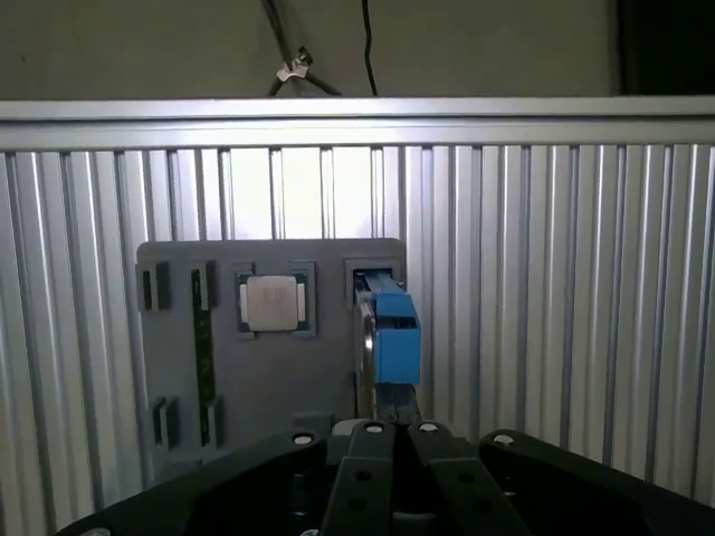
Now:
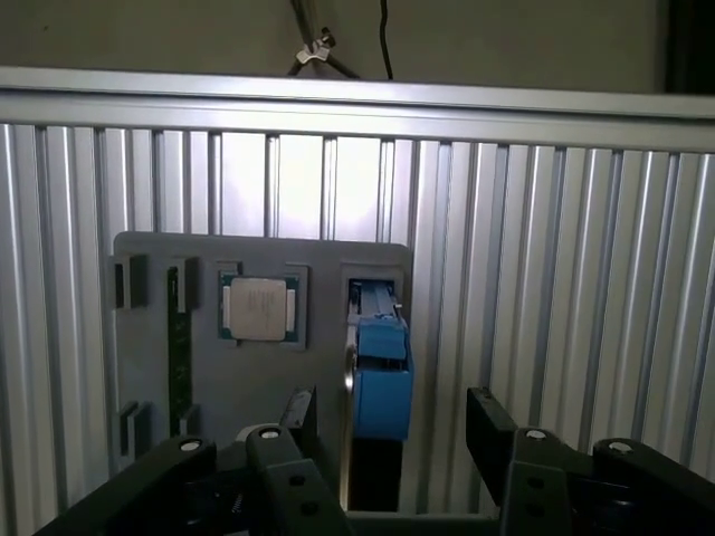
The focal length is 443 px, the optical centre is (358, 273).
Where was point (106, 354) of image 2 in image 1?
[133, 355]
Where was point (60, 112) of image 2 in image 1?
[83, 139]
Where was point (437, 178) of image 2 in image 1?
[421, 178]
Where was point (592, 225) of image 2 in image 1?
[558, 211]
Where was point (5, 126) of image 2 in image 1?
[32, 154]
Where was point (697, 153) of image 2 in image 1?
[641, 145]
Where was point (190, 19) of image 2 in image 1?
[168, 44]
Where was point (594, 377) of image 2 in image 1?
[570, 345]
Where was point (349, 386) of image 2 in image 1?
[369, 347]
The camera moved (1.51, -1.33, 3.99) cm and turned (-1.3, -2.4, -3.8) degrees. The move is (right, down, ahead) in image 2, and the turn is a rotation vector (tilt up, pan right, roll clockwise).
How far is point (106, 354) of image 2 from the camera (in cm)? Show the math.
Same point in image 1: (133, 355)
Lens distortion: small
Without the rotation = (133, 355) rotated by (1.3, 2.4, 3.8) degrees = (152, 329)
Disparity in x = 152 - 106 = 46 px
Pixels from centre = 152 - 358 = -206 px
Depth = (focal length * move right - pixels from centre * move ahead) / disparity = (443 * 1.51 - (-206) * 3.99) / 46 = (668.93 - (-821.94)) / 46 = 1490.87 / 46 = 32.4 cm
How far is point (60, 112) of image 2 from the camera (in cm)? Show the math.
Same point in image 1: (83, 139)
Lens distortion: small
Without the rotation = (83, 139) rotated by (1.3, 2.4, 3.8) degrees = (116, 114)
Disparity in x = 116 - 60 = 56 px
Pixels from centre = 116 - 358 = -242 px
Depth = (focal length * move right - pixels from centre * move ahead) / disparity = (443 * 1.51 - (-242) * 3.99) / 56 = (668.93 - (-965.58)) / 56 = 1634.51 / 56 = 29.2 cm
